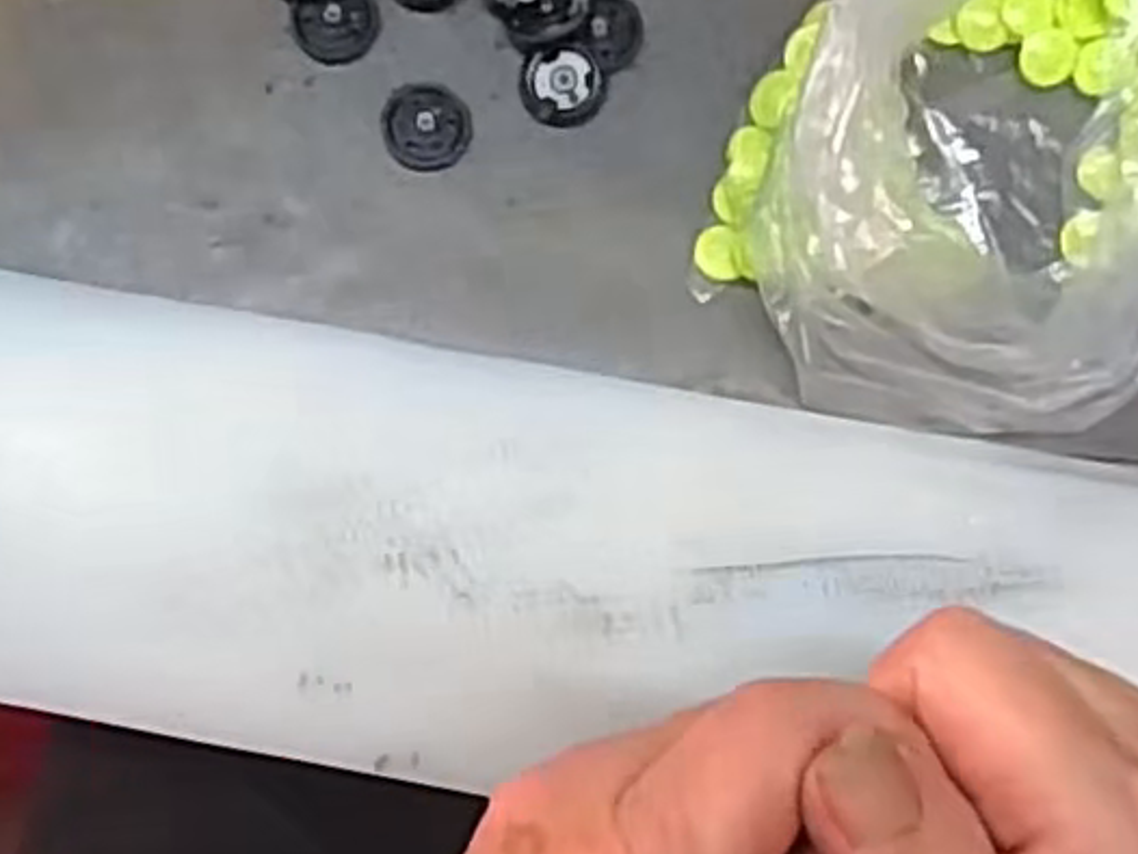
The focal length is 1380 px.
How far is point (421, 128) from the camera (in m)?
0.315
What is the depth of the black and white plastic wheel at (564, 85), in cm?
32.0
